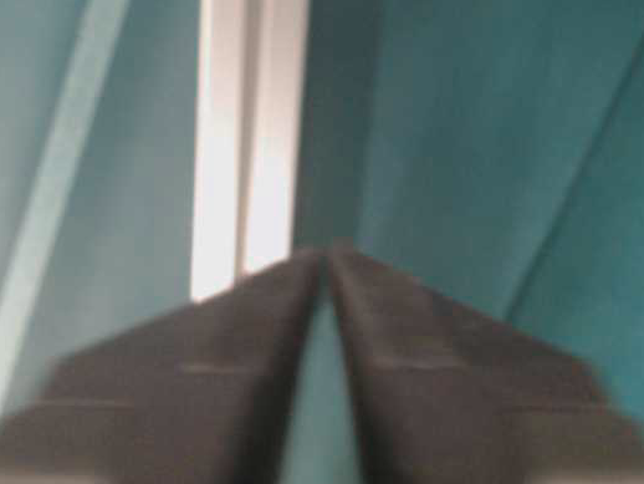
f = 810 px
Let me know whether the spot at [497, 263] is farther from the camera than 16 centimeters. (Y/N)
Y
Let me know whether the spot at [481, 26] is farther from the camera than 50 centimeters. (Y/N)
N
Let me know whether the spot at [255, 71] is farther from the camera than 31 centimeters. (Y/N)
N
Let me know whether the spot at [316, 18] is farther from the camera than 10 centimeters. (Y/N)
Y
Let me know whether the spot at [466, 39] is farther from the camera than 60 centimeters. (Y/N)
N
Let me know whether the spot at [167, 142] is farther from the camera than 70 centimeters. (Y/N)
N
